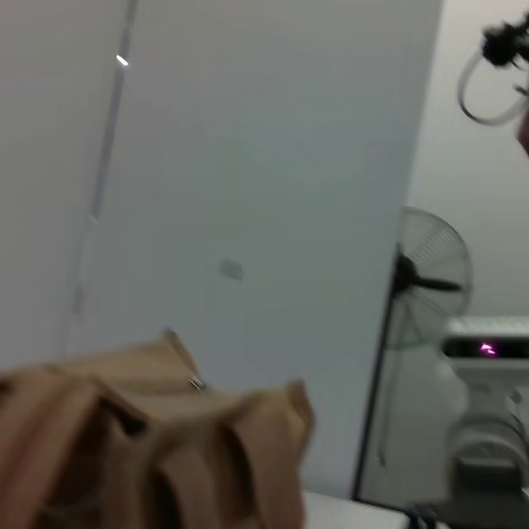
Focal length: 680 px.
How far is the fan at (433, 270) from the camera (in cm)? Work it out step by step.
Real span ~ 49.4 cm
Endpoints: (421, 344), (442, 220)
Apparent span = sqrt((442 - 421)**2 + (344 - 220)**2) = 126 px
Depth = focal length * real span / apparent span = 680 * 49.4 / 126 = 266.6 cm
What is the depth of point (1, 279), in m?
0.738
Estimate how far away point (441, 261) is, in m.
2.691
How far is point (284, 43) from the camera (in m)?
0.869
